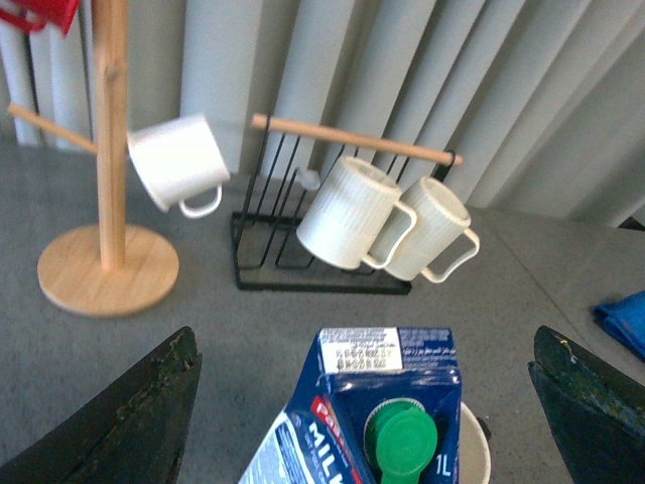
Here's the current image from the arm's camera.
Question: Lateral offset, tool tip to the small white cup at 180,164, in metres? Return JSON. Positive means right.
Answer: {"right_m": -0.128}

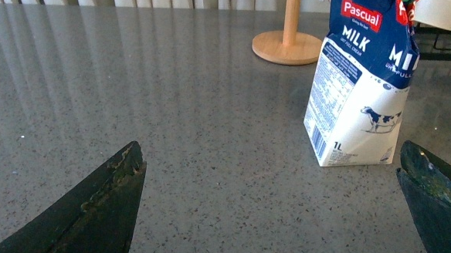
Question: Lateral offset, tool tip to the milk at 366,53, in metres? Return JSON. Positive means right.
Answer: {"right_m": 0.097}

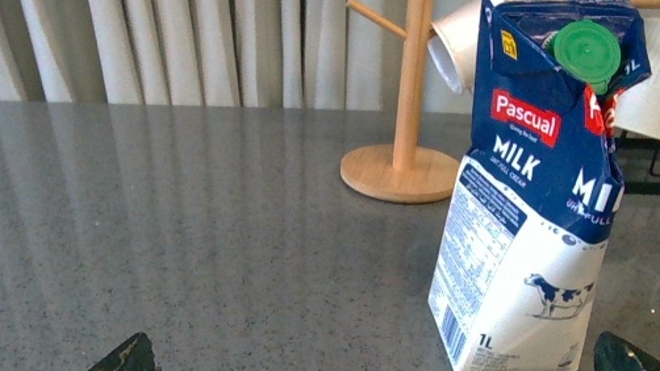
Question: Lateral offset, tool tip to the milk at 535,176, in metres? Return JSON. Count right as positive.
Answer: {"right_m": 0.096}

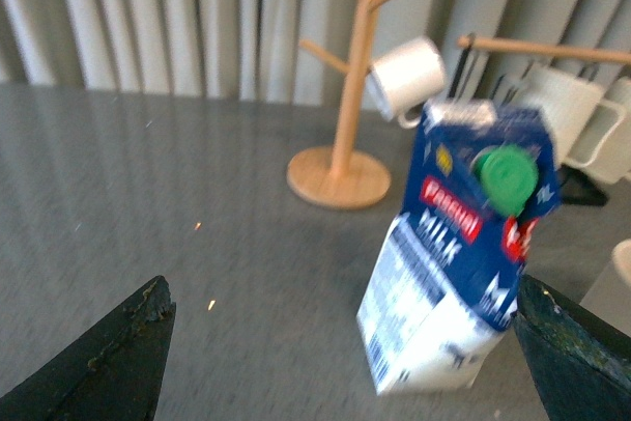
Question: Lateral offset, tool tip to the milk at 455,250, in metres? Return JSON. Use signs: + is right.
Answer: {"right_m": 0.082}

